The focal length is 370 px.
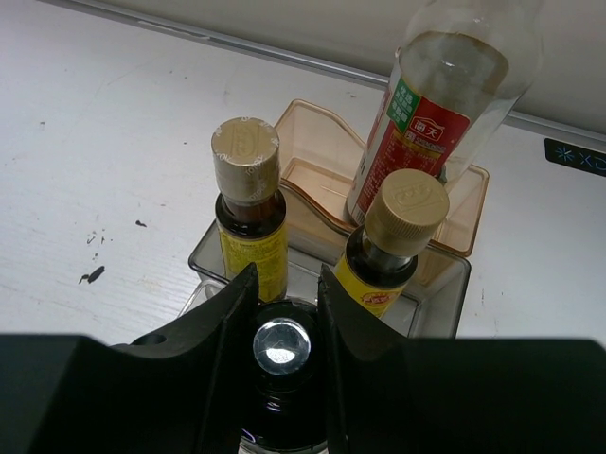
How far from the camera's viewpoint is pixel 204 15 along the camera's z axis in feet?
1.483

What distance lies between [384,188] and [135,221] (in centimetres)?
23.0

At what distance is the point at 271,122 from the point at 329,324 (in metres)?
0.310

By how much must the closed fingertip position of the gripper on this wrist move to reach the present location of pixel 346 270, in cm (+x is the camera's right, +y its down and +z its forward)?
(2.8, 0.2, 3.8)

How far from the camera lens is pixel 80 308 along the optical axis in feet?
0.866

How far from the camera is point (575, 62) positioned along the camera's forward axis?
1.247 feet

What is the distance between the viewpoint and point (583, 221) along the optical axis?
0.339 m

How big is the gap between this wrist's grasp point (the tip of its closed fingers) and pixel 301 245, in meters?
0.148

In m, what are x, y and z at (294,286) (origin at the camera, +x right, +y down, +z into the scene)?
(-0.007, 0.042, 0.289)

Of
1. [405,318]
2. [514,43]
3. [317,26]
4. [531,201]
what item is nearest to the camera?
[514,43]

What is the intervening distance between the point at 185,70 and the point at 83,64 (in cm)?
10.6

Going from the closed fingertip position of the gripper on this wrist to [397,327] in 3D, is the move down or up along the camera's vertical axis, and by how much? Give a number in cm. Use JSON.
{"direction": "down", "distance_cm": 5.5}

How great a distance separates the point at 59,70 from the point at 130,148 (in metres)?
0.138

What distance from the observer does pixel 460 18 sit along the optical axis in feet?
0.508

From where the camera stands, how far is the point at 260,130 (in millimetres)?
155

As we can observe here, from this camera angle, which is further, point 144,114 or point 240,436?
point 144,114

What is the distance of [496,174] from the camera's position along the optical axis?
360mm

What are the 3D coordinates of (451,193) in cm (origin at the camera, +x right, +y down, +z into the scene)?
(12.1, -3.2, 30.1)

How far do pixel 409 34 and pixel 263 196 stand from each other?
105mm

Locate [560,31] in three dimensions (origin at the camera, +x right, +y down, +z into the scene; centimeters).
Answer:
(25.2, -19.7, 36.0)

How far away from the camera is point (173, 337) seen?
3.04 inches

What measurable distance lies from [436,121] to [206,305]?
0.458ft

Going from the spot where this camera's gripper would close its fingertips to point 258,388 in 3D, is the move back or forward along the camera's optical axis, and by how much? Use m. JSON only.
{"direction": "back", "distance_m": 0.037}

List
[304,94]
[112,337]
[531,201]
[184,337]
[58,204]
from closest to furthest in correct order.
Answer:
[184,337] → [112,337] → [58,204] → [531,201] → [304,94]

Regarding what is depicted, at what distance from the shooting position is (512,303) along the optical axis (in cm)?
29.4

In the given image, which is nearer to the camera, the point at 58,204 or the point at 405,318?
the point at 405,318

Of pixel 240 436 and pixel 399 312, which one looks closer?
pixel 240 436
